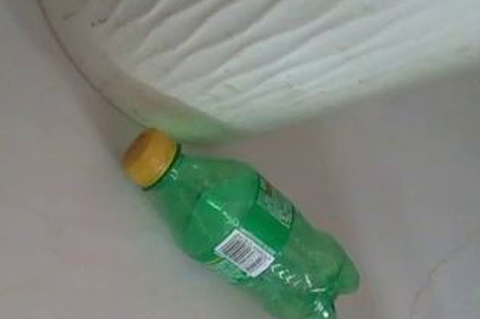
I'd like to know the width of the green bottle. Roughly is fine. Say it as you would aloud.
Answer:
Six centimetres
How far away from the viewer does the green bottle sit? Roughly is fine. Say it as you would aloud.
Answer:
Thirty-two centimetres
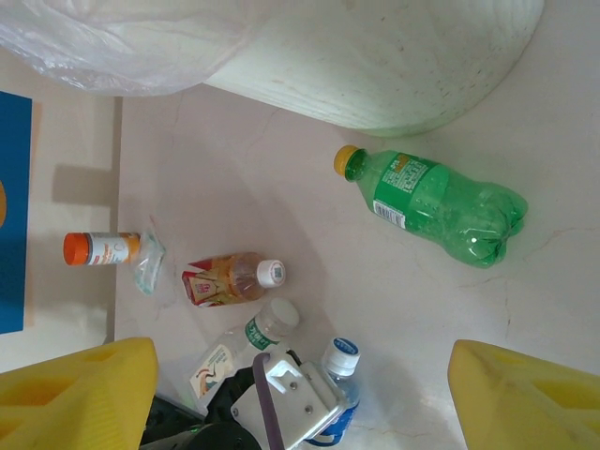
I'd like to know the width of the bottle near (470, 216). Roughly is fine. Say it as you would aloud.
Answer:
Six centimetres
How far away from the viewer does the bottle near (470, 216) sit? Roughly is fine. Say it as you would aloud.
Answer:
Twenty-five centimetres
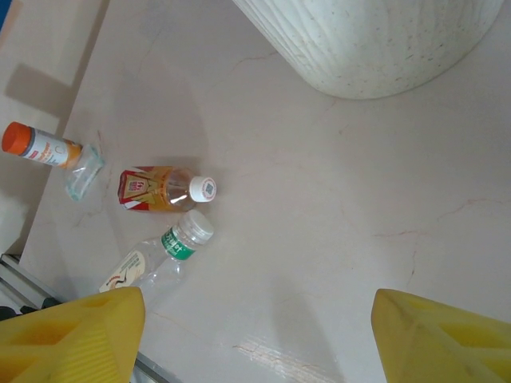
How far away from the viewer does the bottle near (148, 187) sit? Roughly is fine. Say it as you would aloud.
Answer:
Thirty-eight centimetres
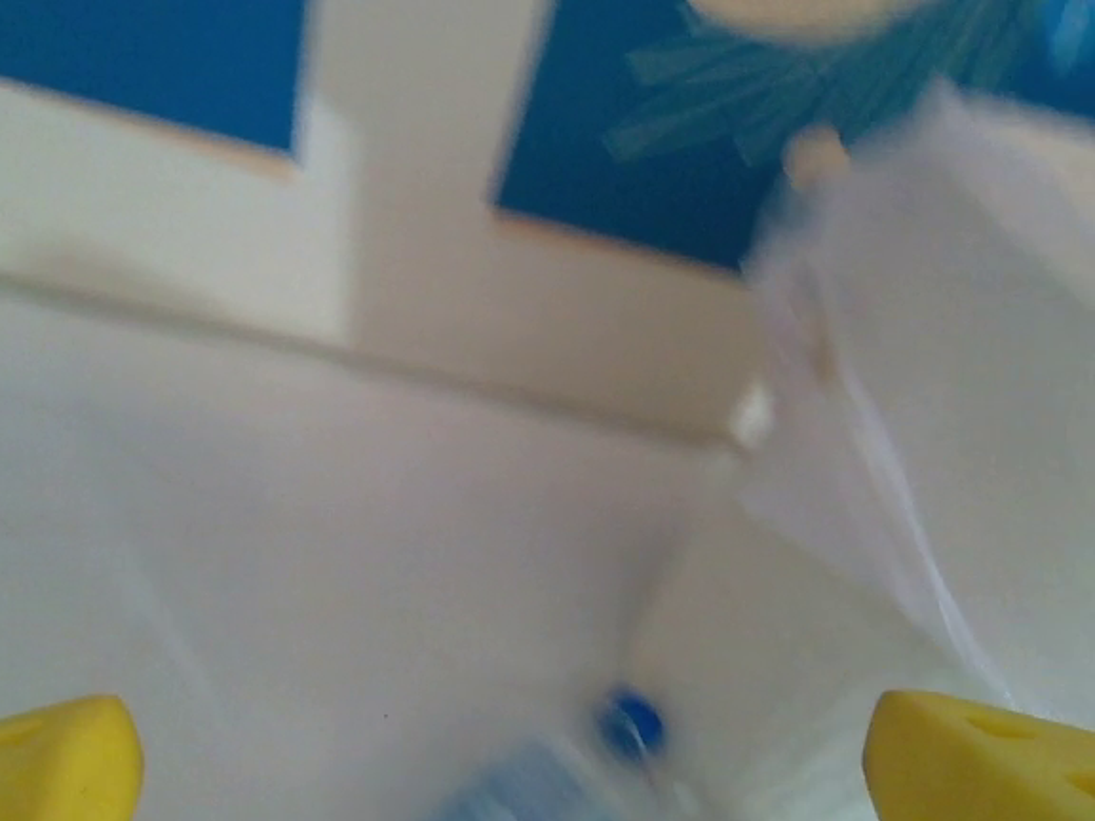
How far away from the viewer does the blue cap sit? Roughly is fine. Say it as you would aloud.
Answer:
Thirty-six centimetres
